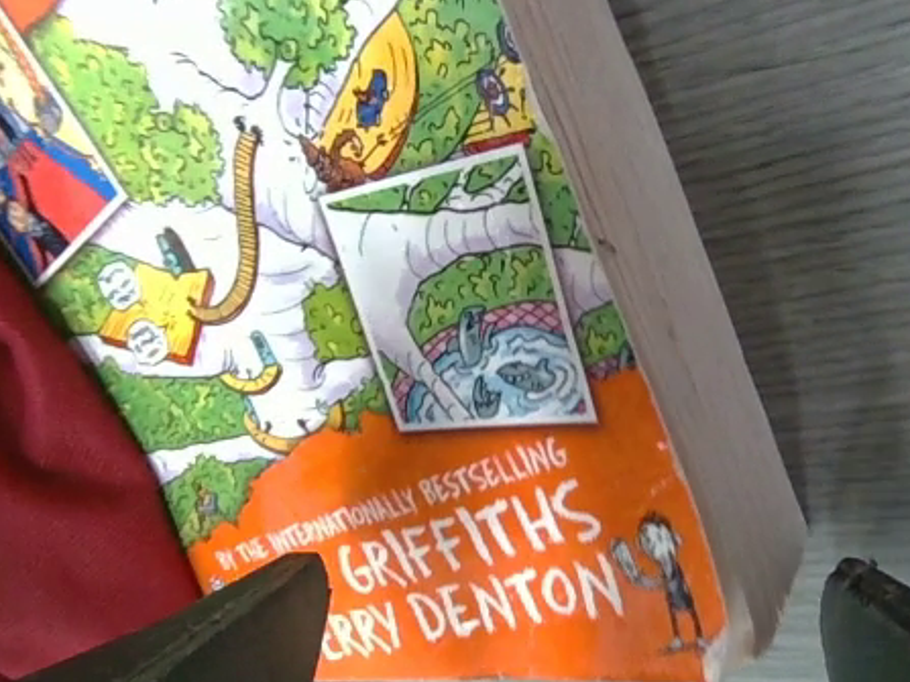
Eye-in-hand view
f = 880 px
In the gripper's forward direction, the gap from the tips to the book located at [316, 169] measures 3 centimeters.
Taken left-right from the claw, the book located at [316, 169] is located 4 centimeters to the left.
